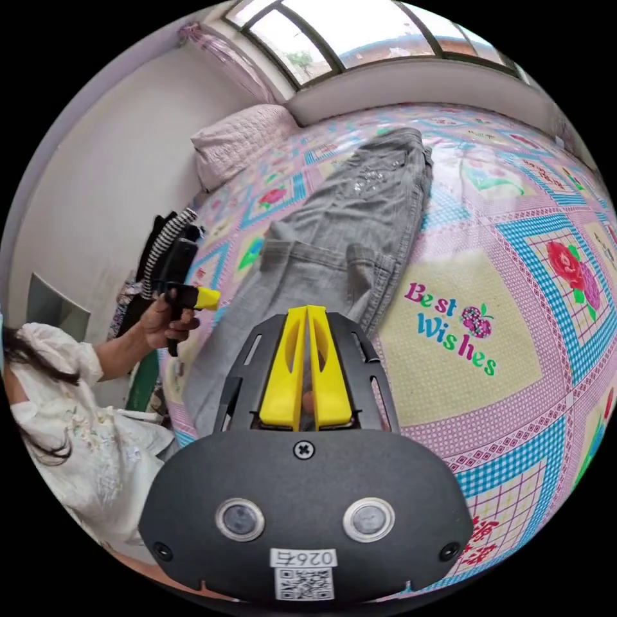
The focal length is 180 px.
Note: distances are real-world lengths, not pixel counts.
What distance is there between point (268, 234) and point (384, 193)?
0.24 metres

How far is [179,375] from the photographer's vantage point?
352 mm

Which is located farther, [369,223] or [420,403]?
[369,223]

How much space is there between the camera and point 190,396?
0.25m

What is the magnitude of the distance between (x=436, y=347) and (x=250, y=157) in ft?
5.34

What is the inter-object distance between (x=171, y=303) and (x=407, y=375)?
1.055 feet

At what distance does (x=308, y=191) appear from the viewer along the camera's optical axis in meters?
0.42

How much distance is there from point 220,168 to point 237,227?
3.433ft

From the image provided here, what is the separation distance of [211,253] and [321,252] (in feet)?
1.54

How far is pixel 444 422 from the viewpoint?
0.12 m

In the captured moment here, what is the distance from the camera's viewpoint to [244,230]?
0.49m

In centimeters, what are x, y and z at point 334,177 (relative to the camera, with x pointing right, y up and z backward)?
(6.7, 31.5, -35.3)

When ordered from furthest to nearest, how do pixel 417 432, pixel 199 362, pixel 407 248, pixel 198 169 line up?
pixel 198 169
pixel 199 362
pixel 407 248
pixel 417 432

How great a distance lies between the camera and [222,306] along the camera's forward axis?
36.1 centimetres

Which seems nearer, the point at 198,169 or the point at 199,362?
the point at 199,362

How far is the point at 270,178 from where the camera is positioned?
64.1 cm

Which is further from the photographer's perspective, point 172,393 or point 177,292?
point 172,393

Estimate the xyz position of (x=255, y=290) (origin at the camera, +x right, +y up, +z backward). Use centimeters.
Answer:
(-7.7, 3.4, -27.1)

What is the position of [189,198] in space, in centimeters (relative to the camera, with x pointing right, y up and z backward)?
(-110.5, 109.0, -131.8)

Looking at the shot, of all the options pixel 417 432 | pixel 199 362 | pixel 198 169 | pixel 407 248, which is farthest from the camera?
pixel 198 169

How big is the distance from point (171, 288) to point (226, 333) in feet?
0.36

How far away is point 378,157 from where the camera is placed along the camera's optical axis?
300 mm

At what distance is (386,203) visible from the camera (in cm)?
24.7
